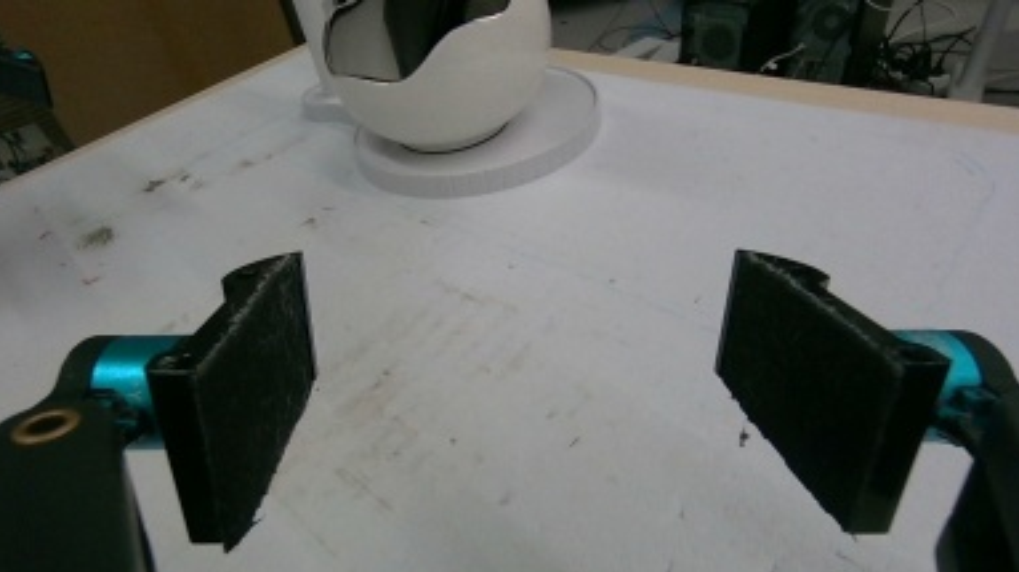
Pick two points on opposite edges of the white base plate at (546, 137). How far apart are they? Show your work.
Real span ≈ 15.0 cm
Edge pixels: (370, 179), (598, 106)
Apparent span = √((598 - 370)² + (179 - 106)²) = 239 px
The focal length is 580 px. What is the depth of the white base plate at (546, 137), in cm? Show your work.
Depth = focal length · real span / apparent span = 580 · 15.0 / 239 = 36.4 cm
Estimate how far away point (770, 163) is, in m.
0.308
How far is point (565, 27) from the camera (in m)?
2.401
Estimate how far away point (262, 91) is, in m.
0.543
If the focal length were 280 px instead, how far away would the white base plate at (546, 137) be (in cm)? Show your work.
Depth = focal length · real span / apparent span = 280 · 15.0 / 239 = 17.6 cm
